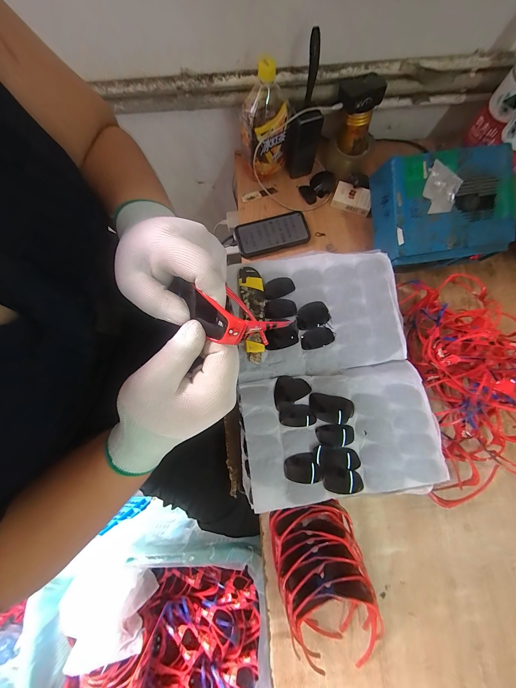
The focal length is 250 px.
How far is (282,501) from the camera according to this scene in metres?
0.354

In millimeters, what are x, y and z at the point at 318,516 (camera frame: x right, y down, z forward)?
(103, 292, 418)

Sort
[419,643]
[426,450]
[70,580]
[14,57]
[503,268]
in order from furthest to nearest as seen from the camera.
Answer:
[503,268]
[70,580]
[419,643]
[426,450]
[14,57]

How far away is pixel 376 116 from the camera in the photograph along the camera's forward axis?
582 millimetres

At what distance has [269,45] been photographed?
0.482 metres

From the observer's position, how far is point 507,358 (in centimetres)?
37.6

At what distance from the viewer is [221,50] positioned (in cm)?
44.2

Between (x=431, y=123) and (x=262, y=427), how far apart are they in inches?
32.73

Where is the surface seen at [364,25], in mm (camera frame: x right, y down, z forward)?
(164, -490, 380)

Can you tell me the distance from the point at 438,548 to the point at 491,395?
294 millimetres

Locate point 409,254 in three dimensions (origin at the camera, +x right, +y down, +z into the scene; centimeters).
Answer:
(28.8, -17.0, 47.0)

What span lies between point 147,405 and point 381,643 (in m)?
0.591

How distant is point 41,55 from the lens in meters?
0.211

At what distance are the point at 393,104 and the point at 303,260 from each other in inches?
18.46

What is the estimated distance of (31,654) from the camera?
450mm

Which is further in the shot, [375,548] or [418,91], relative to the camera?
[418,91]

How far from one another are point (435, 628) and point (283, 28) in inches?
42.24

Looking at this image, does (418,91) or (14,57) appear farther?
(418,91)

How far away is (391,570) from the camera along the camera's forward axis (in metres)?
0.439

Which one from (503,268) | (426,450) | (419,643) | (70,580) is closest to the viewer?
(426,450)

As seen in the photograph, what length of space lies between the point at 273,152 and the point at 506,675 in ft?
3.399

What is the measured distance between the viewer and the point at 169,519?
26.88 inches
